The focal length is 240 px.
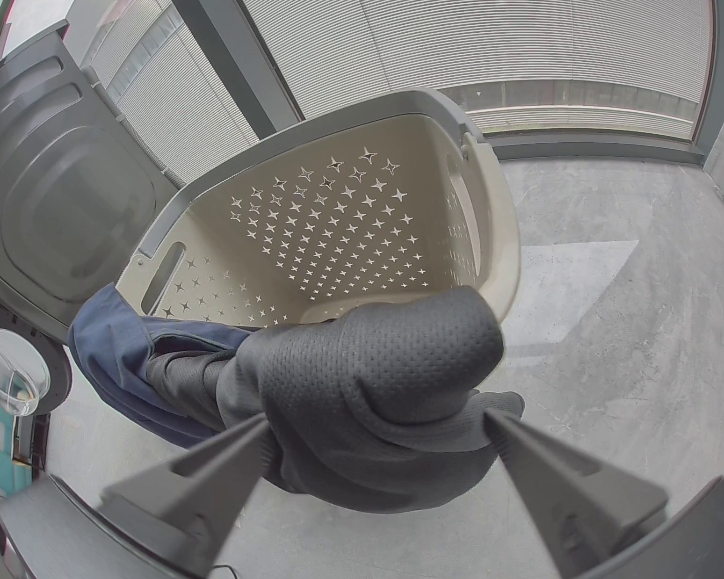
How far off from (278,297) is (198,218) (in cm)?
21.0

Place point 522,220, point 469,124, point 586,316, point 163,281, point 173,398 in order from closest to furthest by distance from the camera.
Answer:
point 469,124
point 173,398
point 163,281
point 586,316
point 522,220

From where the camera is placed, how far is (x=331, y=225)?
0.343 metres

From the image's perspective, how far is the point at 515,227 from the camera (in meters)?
0.073

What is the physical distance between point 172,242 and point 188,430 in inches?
9.60

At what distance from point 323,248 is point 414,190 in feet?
0.581

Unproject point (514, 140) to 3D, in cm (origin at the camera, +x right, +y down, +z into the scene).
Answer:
(44.5, -44.3, 56.5)

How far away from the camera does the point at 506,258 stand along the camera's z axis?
6.9 cm

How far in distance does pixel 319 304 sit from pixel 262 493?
40.6 centimetres

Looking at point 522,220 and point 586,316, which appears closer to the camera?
point 586,316

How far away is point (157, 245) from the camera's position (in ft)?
0.887

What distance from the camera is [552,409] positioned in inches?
11.05

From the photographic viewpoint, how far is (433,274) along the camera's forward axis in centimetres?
39.9

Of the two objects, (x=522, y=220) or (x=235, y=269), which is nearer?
(x=235, y=269)

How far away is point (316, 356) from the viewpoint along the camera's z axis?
0.068 m

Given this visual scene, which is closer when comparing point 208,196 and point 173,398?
point 173,398

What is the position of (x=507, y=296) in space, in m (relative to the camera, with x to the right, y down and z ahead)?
(0.044, 0.002, 0.066)

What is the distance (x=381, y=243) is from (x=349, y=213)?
71mm

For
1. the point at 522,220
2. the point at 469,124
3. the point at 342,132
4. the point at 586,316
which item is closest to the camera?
the point at 469,124

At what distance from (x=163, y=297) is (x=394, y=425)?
34.7 centimetres

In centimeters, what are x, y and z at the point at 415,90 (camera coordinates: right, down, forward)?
(4.3, -17.3, 17.0)

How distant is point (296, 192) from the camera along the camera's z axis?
0.979ft

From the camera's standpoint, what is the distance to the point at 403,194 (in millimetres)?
280
